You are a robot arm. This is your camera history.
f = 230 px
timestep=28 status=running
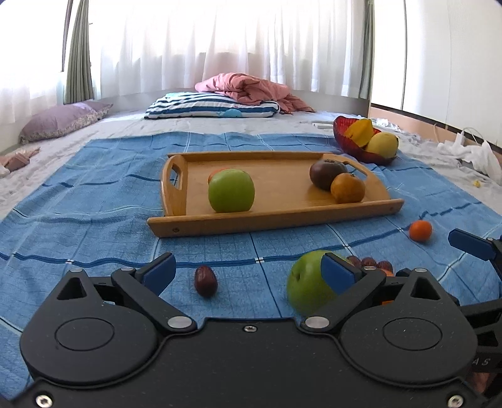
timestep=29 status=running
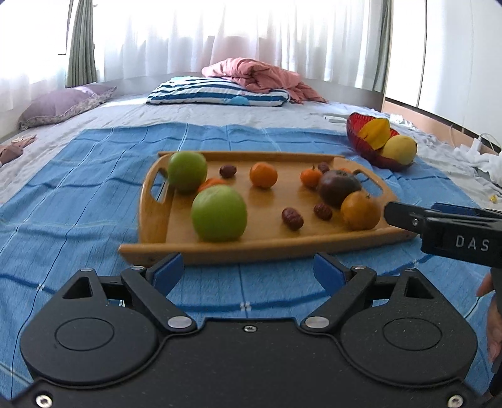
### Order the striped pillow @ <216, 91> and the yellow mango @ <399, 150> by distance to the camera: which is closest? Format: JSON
{"value": "yellow mango"}

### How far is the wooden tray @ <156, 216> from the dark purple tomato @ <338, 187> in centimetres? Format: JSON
{"value_cm": 23.6}

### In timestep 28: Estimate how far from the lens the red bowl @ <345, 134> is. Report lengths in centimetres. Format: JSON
{"value_cm": 63.4}

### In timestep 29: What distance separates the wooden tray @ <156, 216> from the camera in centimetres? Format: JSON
{"value_cm": 25.2}

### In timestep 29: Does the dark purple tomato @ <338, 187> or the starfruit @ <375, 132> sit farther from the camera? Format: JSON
{"value": "starfruit"}

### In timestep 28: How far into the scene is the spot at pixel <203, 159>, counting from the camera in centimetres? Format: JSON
{"value_cm": 47.2}

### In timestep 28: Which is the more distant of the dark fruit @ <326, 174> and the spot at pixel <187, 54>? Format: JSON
{"value": "spot at pixel <187, 54>"}

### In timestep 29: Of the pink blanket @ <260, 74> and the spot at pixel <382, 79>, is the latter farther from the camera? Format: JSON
{"value": true}

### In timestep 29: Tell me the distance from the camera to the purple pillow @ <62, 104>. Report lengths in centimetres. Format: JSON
{"value_cm": 83.6}

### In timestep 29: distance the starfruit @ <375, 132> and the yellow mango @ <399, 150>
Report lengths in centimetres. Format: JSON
{"value_cm": 8.8}

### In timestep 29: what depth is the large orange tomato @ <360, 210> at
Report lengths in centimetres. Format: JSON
{"value_cm": 26.0}

